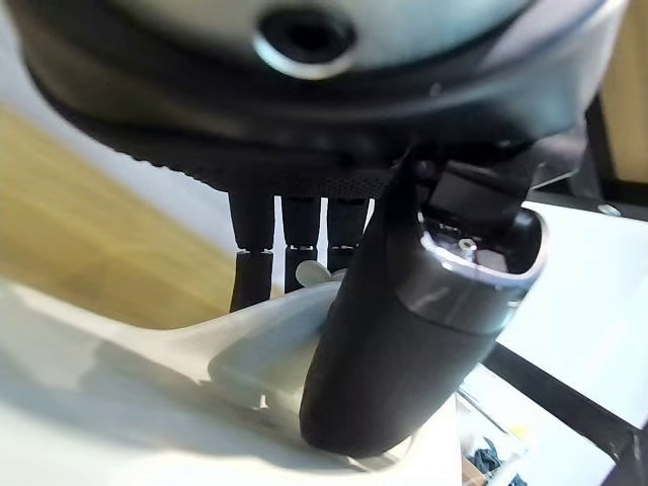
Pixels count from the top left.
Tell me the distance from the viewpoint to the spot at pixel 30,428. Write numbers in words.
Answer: five inches
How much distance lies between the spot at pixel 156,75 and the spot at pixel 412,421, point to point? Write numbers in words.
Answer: three inches
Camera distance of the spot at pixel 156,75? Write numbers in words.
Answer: two inches
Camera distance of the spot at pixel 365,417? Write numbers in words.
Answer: three inches
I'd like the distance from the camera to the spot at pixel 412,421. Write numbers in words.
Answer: three inches
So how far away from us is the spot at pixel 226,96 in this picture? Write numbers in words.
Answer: two inches
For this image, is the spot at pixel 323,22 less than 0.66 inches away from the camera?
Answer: no
